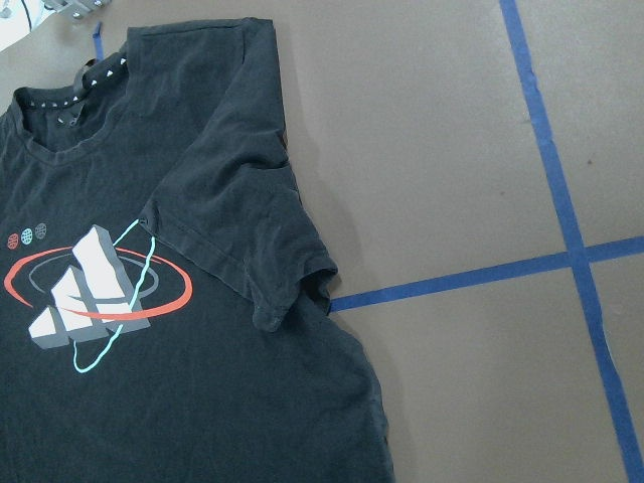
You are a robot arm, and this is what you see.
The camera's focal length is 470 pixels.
Prompt: Please estimate how far the spot at (495, 315) lies from the spot at (521, 350).
[1] 2.6 cm
[2] 9.5 cm
[3] 1.4 cm
[4] 5.0 cm
Response: 1

Prompt: Okay, the spot at (12, 179) versus the spot at (495, 315): which one's closer to the camera?
[1] the spot at (12, 179)
[2] the spot at (495, 315)
Response: 2

Prompt: Is the spot at (191, 156) nearer the camera than the spot at (521, 350), or is it the reverse?
[1] the spot at (191, 156)
[2] the spot at (521, 350)
Response: 2

